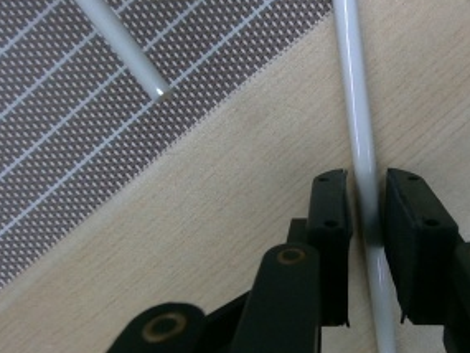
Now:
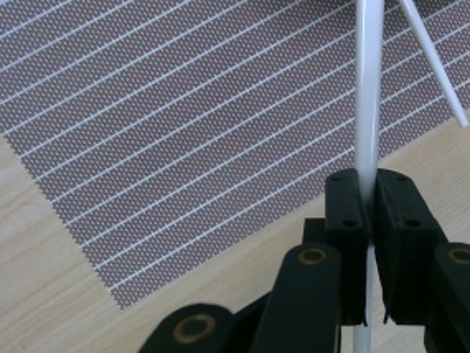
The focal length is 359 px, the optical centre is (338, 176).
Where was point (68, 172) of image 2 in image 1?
out of view
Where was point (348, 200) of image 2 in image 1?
on the gripper
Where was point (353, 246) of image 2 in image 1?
on the gripper
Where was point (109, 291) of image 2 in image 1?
out of view
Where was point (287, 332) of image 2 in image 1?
on the gripper
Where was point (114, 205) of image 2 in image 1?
out of view
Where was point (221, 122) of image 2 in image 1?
out of view
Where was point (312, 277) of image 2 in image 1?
on the gripper
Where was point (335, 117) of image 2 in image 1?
[49, 111]
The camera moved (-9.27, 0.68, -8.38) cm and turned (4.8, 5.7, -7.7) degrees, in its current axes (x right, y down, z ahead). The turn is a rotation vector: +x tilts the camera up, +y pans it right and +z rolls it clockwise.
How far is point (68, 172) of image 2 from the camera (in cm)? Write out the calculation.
Same point in image 1: out of view, so can't triangulate
Depth by eye ~ 17.3 cm
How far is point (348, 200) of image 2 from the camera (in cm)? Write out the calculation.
Same point in image 1: it moves with the camera, so can't triangulate
Depth by eye ~ 8.9 cm
